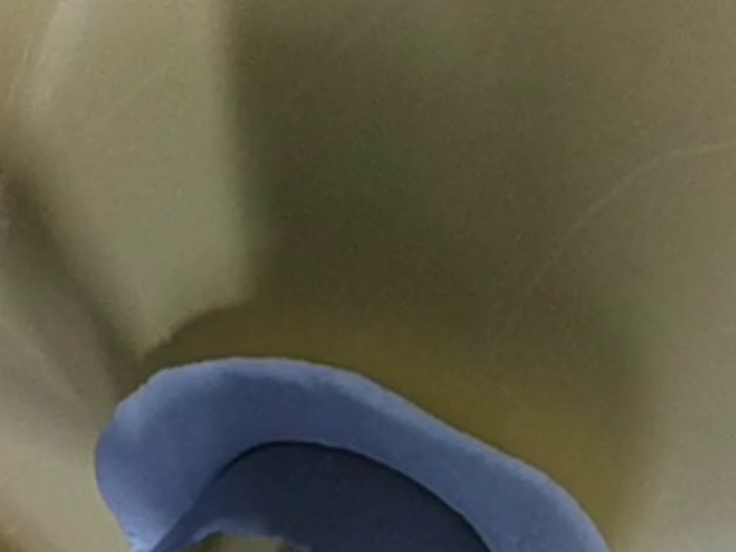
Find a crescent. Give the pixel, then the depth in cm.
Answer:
[456, 519], 9.6 cm

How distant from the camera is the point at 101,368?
98 mm

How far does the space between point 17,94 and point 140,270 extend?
2.4 cm

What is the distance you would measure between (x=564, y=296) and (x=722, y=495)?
0.02m

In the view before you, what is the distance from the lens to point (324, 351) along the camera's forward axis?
8.2 cm

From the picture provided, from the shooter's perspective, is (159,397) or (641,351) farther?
(159,397)

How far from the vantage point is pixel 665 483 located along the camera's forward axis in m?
0.07

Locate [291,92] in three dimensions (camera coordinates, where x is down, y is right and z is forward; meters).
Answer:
(-0.016, -0.007, 0.070)

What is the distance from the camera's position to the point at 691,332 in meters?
0.06

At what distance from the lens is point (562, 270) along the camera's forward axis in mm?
66

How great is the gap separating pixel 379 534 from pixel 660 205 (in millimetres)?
52

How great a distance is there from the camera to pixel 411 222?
0.231 ft

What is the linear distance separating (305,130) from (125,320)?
3.5 cm

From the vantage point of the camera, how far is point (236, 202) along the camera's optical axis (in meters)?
0.08

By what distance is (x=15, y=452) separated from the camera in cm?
11.7

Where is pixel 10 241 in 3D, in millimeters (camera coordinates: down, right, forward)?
(-5, -44, 95)

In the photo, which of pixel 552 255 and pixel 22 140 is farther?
pixel 22 140
